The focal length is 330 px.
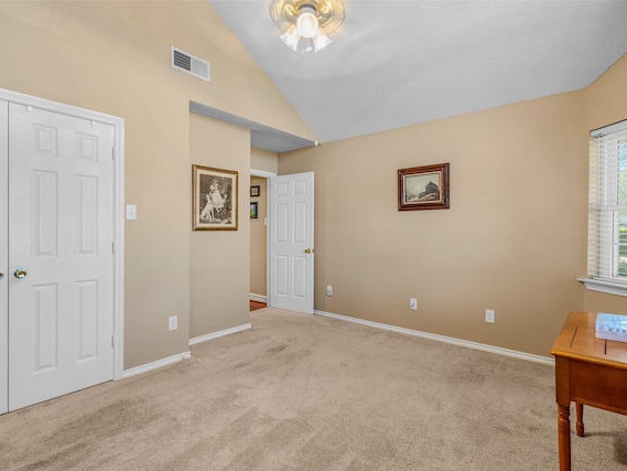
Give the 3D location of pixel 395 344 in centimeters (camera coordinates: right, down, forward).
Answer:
(86, 115, 347)

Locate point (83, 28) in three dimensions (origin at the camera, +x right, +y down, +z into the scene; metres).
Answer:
(-1.71, -1.54, 2.44)

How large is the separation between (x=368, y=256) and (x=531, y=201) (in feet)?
6.09

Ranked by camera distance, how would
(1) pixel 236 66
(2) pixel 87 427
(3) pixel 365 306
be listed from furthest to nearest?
1. (3) pixel 365 306
2. (1) pixel 236 66
3. (2) pixel 87 427

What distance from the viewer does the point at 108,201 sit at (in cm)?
258

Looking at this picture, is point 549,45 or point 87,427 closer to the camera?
point 87,427

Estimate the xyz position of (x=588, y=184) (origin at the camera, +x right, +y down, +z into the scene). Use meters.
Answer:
(2.32, -0.43, 2.78)

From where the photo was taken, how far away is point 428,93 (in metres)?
3.38

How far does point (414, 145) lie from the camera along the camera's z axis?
150 inches

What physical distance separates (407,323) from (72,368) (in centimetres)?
323

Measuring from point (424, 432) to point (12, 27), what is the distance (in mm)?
3644

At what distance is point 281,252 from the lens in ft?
16.4

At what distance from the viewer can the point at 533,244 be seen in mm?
3066

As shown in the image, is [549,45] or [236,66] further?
[236,66]

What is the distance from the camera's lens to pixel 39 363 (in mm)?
2268

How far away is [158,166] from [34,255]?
1.12m

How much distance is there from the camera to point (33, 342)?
2.24 meters

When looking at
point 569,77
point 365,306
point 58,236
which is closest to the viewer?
point 58,236

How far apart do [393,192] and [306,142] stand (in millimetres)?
1444

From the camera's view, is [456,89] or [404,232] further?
[404,232]

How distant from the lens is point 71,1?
7.83ft

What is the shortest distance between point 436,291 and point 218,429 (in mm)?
2620

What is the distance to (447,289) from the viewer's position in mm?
3575
